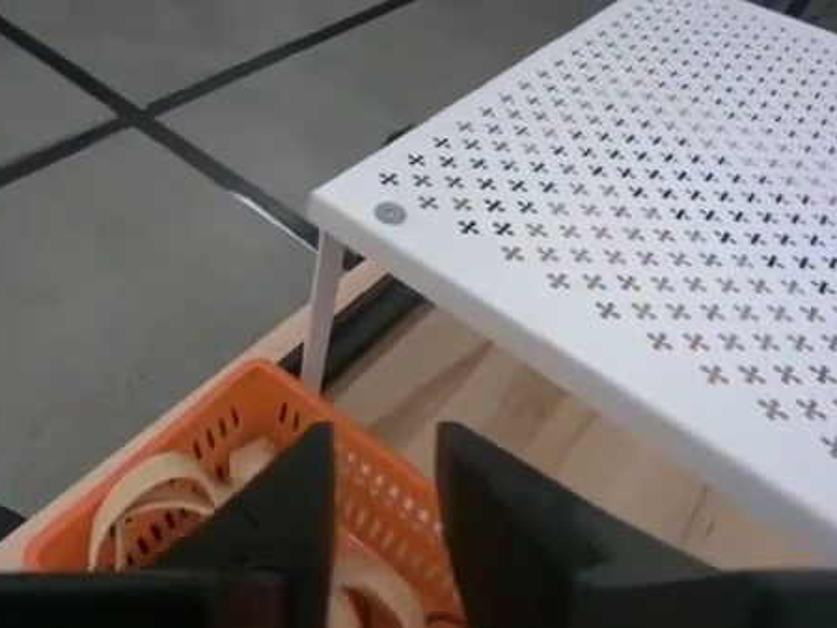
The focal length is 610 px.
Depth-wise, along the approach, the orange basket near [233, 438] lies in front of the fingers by 5.0 inches.
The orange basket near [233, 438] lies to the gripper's left.
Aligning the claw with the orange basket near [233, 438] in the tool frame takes 2.1 inches to the left and 2.7 inches down.
